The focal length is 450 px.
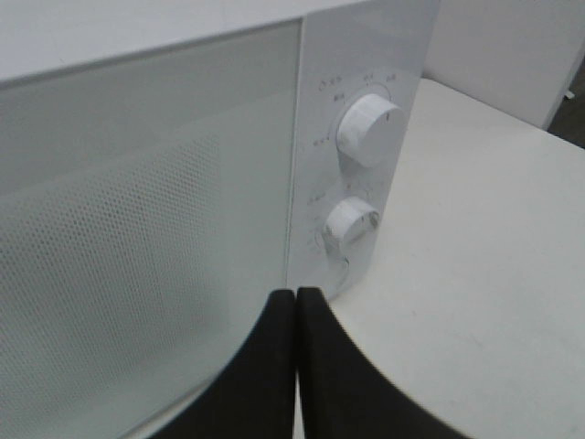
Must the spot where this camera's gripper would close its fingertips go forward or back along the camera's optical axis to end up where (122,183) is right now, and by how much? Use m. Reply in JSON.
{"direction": "forward", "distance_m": 0.070}

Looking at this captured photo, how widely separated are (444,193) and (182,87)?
44.4cm

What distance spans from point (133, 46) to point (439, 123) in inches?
23.35

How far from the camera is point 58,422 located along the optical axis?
0.803 feet

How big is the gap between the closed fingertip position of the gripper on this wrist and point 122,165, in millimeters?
106

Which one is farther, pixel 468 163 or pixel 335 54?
pixel 468 163

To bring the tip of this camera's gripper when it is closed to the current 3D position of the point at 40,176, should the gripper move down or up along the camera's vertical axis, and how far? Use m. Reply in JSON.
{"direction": "up", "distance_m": 0.040}

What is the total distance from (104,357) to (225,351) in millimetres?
102

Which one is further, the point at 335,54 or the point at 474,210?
the point at 474,210

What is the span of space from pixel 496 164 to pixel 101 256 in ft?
1.809

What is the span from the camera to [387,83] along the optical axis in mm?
278

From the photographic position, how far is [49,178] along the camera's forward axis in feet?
0.555

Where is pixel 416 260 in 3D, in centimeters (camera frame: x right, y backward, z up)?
(13.2, -47.5, -6.4)

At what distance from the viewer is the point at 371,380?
76 millimetres

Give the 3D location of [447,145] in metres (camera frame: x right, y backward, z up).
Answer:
(0.222, -0.642, 0.076)

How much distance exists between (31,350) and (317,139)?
17.9 centimetres

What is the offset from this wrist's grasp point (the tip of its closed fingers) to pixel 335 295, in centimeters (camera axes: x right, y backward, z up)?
(4.1, -29.7, -5.7)

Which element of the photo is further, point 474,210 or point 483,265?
point 474,210

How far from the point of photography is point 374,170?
1.081 feet

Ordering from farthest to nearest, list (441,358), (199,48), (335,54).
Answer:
(441,358), (335,54), (199,48)

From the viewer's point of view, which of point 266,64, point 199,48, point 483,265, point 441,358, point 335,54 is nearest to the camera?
point 199,48

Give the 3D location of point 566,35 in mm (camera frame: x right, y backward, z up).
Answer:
(380, -628, 227)

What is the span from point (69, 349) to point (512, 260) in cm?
42.9

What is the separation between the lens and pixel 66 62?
156 mm

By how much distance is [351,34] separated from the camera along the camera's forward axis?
0.234 metres

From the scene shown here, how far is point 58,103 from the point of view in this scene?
6.25 inches

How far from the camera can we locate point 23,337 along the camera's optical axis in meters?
0.198
